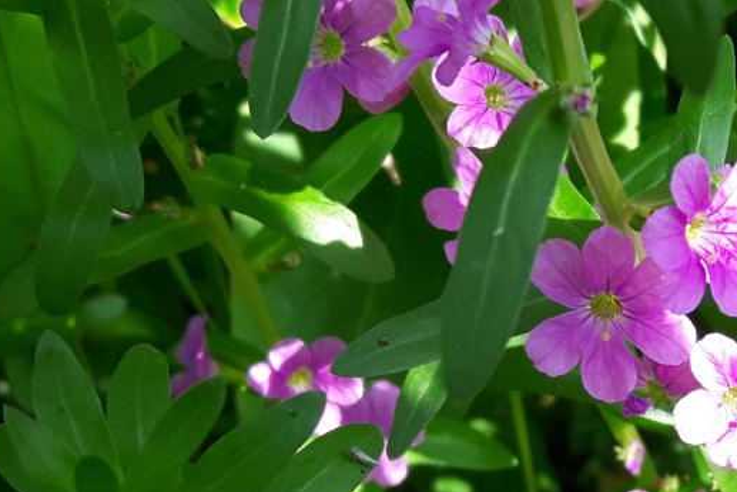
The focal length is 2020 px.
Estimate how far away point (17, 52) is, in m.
0.233
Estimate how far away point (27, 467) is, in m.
0.175
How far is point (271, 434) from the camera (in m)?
0.175
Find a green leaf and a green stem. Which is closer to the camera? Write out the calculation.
Green leaf: pixel (499, 244), depth ~ 15.2 cm
Green stem: pixel (220, 234), depth ~ 20.2 cm
Depths: 15.2 < 20.2
Closer: green leaf
